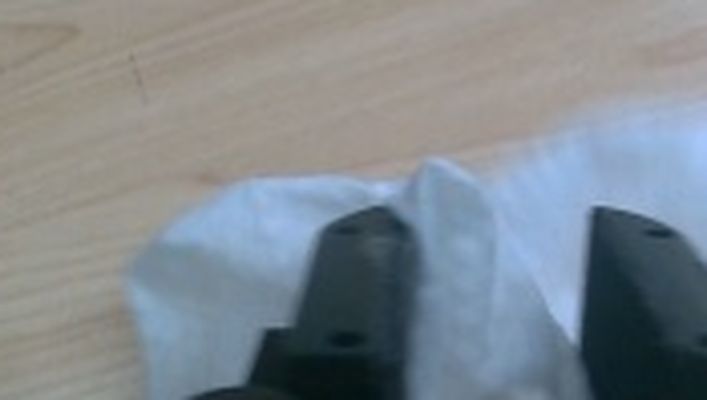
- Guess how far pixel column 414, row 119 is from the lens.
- Its depth is about 172 millimetres.
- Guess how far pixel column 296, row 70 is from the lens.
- Its depth is about 183 millimetres.
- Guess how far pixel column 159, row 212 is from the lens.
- Its depth is about 164 millimetres.
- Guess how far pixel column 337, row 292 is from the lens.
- Its depth is about 87 millimetres.
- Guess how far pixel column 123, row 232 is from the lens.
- Its depth is about 162 millimetres.
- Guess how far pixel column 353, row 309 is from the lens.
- Its depth is about 83 millimetres.
